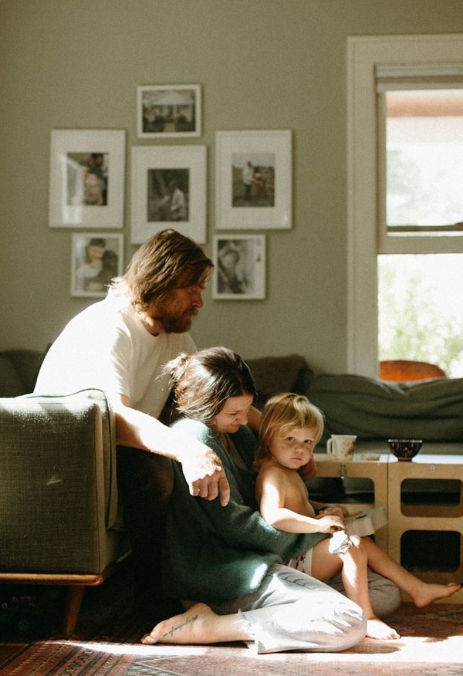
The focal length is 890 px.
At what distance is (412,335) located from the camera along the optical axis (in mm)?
4373

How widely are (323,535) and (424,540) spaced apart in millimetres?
1101

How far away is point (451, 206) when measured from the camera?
4.38m

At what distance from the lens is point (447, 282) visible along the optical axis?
4.38m

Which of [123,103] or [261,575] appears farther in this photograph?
[123,103]

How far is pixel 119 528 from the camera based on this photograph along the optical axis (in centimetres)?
250

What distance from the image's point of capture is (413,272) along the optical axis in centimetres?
439

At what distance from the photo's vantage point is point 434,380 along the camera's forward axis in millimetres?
3979

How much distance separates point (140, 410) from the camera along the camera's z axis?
105 inches

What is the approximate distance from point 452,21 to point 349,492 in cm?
240

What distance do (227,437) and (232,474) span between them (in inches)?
6.9

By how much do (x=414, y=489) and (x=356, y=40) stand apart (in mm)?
2250

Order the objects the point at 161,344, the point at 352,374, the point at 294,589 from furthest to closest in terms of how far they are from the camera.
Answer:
the point at 352,374 → the point at 161,344 → the point at 294,589

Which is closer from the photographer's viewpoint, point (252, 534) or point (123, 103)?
point (252, 534)

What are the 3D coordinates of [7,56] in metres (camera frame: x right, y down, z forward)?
(-1.12, -1.41, 4.46)

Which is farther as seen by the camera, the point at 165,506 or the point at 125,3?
the point at 125,3

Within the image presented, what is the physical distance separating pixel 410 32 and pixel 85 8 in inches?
63.1

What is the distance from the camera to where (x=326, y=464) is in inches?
114

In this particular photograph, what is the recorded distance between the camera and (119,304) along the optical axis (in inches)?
106

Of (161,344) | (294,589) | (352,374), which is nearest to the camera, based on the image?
(294,589)

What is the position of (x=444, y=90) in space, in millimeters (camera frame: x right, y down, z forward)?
(1048, -1214, 4415)

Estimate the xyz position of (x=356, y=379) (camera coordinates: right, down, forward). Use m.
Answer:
(0.55, 0.18, 3.99)

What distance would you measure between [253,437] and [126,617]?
647 mm
